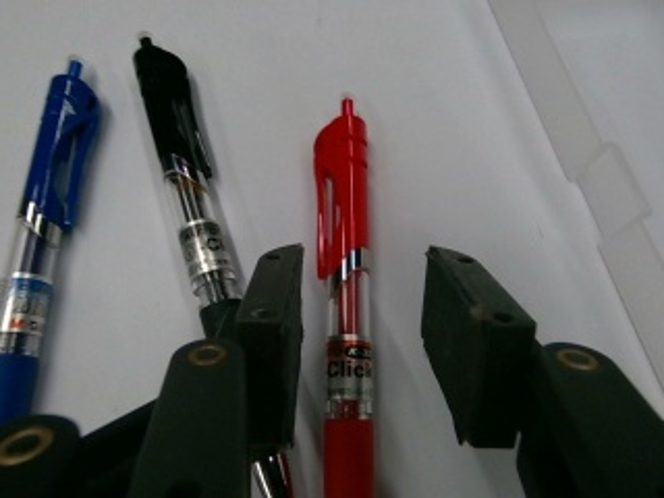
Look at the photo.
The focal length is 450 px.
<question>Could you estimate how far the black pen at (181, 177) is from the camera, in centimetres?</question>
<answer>I'd estimate 12.6 cm.</answer>
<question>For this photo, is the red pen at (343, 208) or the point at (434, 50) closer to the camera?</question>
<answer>That would be the red pen at (343, 208).</answer>
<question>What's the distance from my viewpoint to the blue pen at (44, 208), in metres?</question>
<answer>I'd estimate 0.121 m.</answer>
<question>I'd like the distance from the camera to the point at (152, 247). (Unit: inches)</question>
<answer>Roughly 5.0 in.</answer>
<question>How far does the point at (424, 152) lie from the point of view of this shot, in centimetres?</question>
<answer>About 14.4 cm.</answer>
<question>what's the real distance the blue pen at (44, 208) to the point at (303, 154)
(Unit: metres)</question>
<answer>approx 0.076 m</answer>
